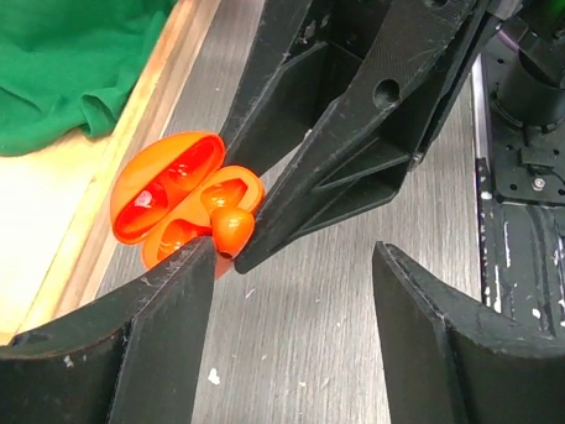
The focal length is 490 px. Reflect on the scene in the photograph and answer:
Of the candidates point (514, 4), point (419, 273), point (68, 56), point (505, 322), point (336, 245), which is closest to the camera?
point (505, 322)

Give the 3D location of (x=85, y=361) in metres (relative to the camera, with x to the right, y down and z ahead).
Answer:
(-0.025, 0.019, 0.062)

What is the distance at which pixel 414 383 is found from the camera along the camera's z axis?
9.8cm

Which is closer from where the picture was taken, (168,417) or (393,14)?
(168,417)

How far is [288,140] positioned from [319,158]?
2.02 inches

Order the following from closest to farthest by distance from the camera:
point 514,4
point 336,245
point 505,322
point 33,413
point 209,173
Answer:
point 33,413, point 505,322, point 514,4, point 209,173, point 336,245

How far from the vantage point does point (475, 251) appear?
1.251ft

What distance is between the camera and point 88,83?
442mm

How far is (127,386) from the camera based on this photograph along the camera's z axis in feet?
0.253

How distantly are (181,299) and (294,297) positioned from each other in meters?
0.264

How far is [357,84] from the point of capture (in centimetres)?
15.6

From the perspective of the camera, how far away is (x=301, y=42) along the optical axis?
171 mm

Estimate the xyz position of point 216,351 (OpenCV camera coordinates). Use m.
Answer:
(-0.047, 0.100, 0.353)

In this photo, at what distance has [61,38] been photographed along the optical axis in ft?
1.448

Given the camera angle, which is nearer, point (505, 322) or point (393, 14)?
point (505, 322)

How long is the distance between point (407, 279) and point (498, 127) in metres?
0.366

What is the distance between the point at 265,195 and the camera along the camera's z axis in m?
0.171

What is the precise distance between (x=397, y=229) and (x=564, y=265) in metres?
0.132

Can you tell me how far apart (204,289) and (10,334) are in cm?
23.3

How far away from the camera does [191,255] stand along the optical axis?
12.6cm

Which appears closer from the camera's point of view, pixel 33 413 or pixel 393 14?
pixel 33 413

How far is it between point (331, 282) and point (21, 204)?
26.1 centimetres

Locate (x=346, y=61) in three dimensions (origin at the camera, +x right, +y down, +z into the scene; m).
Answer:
(0.025, -0.060, 0.189)
